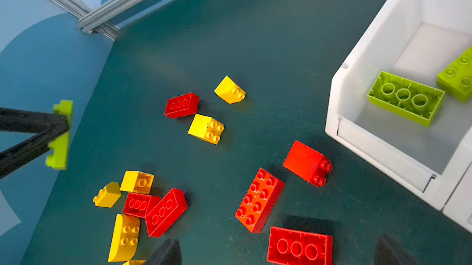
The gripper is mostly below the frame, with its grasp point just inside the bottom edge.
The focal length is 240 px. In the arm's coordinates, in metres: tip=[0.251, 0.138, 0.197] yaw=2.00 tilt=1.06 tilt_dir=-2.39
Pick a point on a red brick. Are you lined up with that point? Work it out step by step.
Red brick: at (298, 250)
Where the gripper would land, going straight down: (362, 252)
Error right in the picture ≈ -0.060 m
Error up in the picture ≈ 0.003 m
Picture right, in the arm's axes = (cos(yaw), sin(yaw)) = (cos(2.00), sin(2.00)) = (-0.416, 0.909)
Picture up, in the arm's axes = (-sin(yaw), cos(yaw)) = (-0.909, -0.416)
Move = error right * picture right + error up * picture up = -0.060 * (-0.416, 0.909) + 0.003 * (-0.909, -0.416) = (0.022, -0.056) m
Target = tip + move = (0.251, 0.138) + (0.022, -0.056) = (0.273, 0.082) m
Length of the move = sqrt(0.022^2 + (-0.056)^2) = 0.060 m
Lined up (within 0.02 m)? 0.060 >= 0.02, so no
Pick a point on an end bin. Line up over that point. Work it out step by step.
End bin: at (385, 152)
Where the gripper would land, going straight down: (362, 252)
Error right in the picture ≈ 0.043 m
Error up in the picture ≈ 0.075 m
Picture right, in the arm's axes = (cos(yaw), sin(yaw)) = (cos(2.00), sin(2.00)) = (-0.416, 0.909)
Picture up, in the arm's axes = (-sin(yaw), cos(yaw)) = (-0.909, -0.416)
Move = error right * picture right + error up * picture up = 0.043 * (-0.416, 0.909) + 0.075 * (-0.909, -0.416) = (-0.086, 0.008) m
Target = tip + move = (0.251, 0.138) + (-0.086, 0.008) = (0.165, 0.146) m
Length of the move = sqrt((-0.086)^2 + 0.008^2) = 0.086 m
Lined up to begin with (within 0.02 m)? 0.086 >= 0.02, so no
